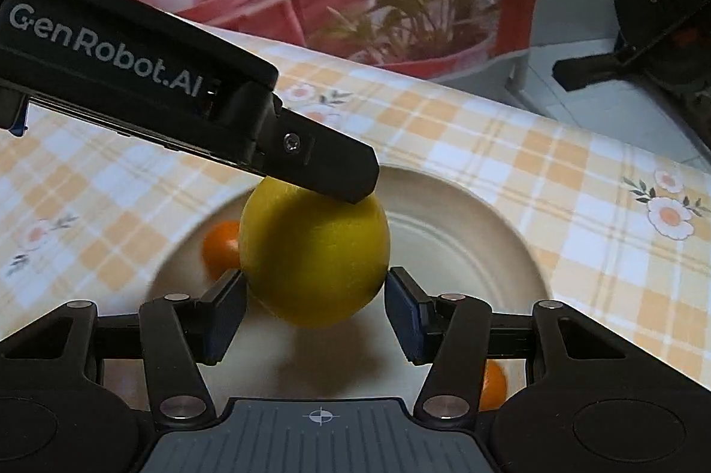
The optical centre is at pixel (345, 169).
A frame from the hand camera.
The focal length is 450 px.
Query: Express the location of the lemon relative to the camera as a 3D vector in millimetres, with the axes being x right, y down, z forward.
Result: (-1, 24, 126)
